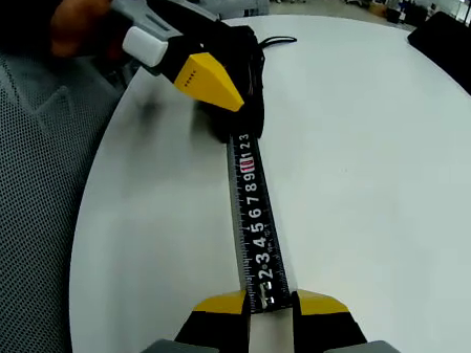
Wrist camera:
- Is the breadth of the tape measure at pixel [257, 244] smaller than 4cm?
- Yep.
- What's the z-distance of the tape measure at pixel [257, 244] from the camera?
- 13.0cm.
